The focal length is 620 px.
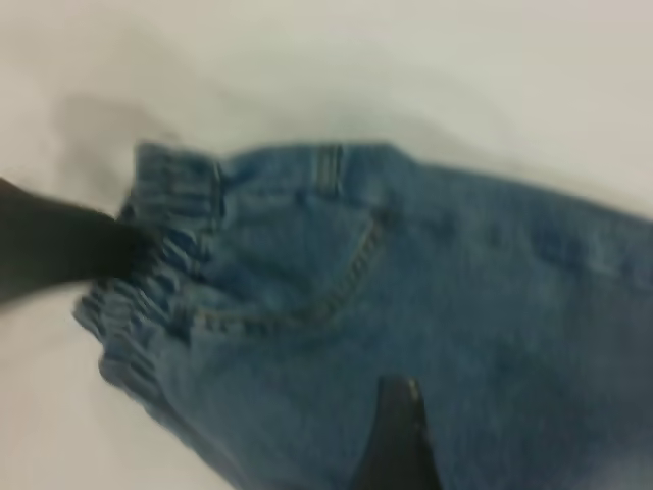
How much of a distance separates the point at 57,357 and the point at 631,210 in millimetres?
328

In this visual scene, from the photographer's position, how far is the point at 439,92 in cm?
32.4

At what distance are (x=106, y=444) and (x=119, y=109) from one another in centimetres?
20.3

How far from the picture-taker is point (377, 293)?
302 millimetres

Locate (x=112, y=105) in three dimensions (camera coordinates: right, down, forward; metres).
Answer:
(-0.132, -0.092, 0.396)

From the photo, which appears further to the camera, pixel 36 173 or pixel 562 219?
pixel 36 173

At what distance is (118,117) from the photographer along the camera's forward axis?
1.290 ft

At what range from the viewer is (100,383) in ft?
1.210

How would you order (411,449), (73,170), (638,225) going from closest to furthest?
(411,449)
(638,225)
(73,170)

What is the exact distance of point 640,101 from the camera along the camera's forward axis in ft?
0.953

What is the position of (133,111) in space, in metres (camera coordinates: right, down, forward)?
(-0.117, -0.087, 0.390)

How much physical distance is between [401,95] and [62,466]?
289mm

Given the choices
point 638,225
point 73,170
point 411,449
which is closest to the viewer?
point 411,449

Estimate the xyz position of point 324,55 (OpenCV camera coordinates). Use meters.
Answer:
(0.002, -0.109, 0.350)

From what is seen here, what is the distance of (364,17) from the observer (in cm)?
34.5

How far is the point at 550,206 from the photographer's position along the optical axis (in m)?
0.293

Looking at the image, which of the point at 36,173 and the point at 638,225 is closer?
the point at 638,225

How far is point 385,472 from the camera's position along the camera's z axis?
89 mm

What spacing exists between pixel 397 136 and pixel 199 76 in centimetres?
13.2

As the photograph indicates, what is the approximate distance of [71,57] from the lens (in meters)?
0.414

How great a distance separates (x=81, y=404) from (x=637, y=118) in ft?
1.103

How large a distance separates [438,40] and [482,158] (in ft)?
0.229
